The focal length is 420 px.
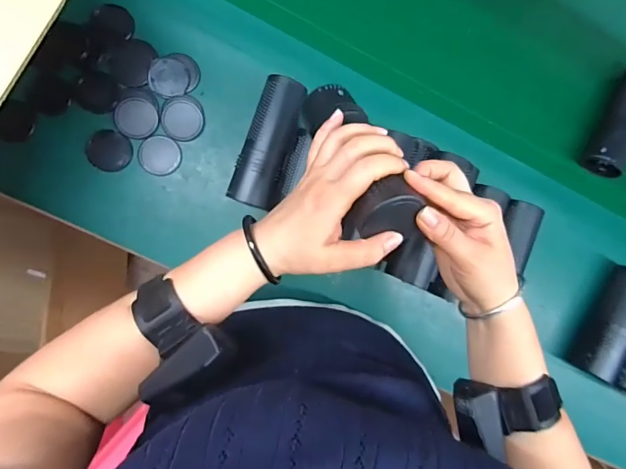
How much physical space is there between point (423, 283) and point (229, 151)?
297 mm

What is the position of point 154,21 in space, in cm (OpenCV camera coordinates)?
(-20.2, -27.4, 52.8)

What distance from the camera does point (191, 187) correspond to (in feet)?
1.801

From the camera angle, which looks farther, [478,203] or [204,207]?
[204,207]

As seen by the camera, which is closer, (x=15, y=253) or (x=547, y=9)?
(x=547, y=9)

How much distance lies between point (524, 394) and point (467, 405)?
5.2 centimetres

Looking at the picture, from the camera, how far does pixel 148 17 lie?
526 mm

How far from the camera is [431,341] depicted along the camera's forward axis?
1.877 ft

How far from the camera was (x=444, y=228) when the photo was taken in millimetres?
310

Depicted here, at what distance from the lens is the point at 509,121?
2.612 ft

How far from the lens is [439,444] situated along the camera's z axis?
0.242 m

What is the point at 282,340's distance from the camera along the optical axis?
0.399 m

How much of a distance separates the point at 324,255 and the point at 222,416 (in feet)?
0.432

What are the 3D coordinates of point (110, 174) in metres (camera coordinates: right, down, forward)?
(-0.251, -0.076, 0.529)

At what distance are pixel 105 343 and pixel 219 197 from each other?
0.265 metres

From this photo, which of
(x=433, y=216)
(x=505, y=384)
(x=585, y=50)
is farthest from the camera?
(x=585, y=50)

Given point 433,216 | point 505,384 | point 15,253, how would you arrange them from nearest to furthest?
point 433,216 → point 505,384 → point 15,253

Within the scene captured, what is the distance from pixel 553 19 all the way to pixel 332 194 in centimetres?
69.4

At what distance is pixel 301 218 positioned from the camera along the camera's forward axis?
12.33 inches

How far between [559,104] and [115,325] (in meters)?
0.762

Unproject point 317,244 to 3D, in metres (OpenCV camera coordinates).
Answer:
(0.004, 0.007, 0.314)

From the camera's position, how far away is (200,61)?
1.764ft

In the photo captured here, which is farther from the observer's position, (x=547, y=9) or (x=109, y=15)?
(x=547, y=9)
